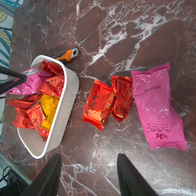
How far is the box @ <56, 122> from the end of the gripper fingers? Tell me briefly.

Distance from the claw tips to the box @ <56, 122> is estimated at 187 mm.

